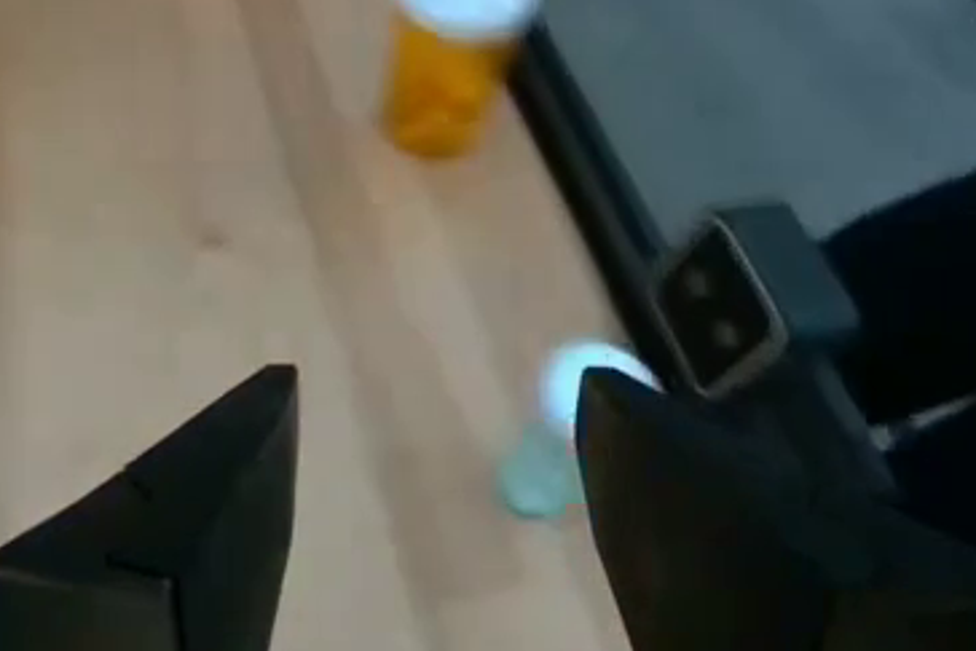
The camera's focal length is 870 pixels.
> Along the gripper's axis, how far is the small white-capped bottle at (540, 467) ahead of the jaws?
10.1cm
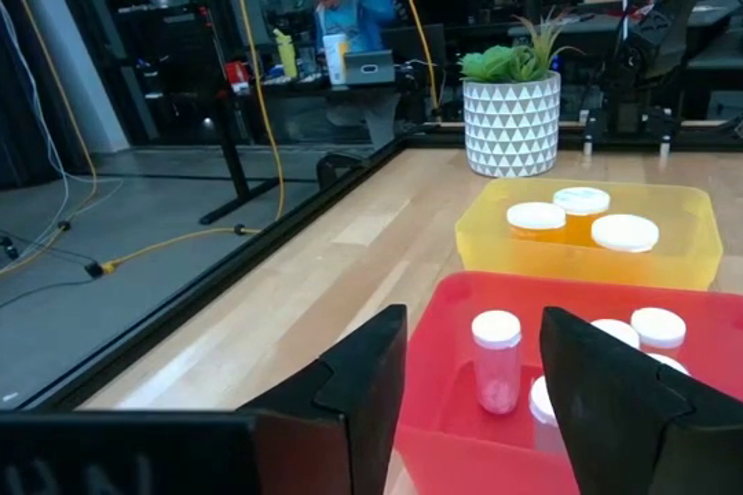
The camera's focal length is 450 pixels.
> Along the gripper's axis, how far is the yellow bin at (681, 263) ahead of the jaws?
16.9cm
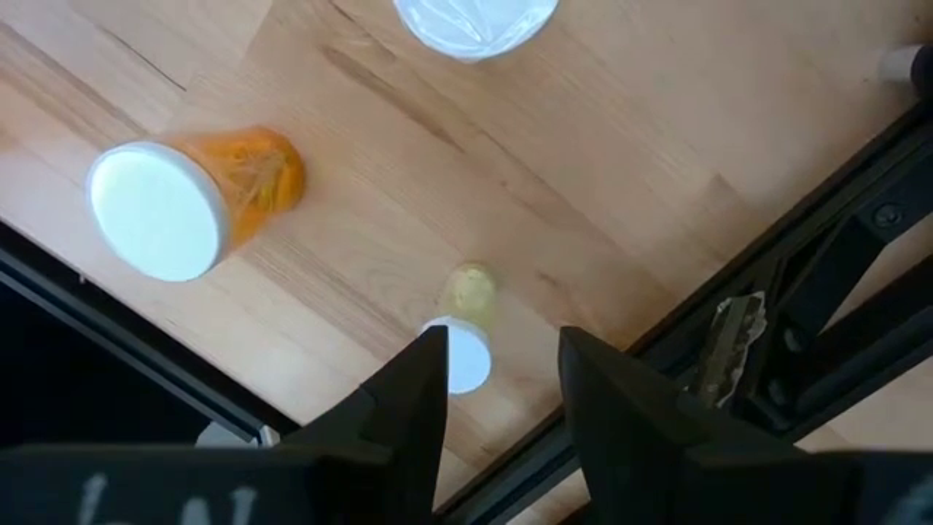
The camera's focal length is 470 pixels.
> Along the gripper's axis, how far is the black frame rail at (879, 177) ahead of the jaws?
6.6cm
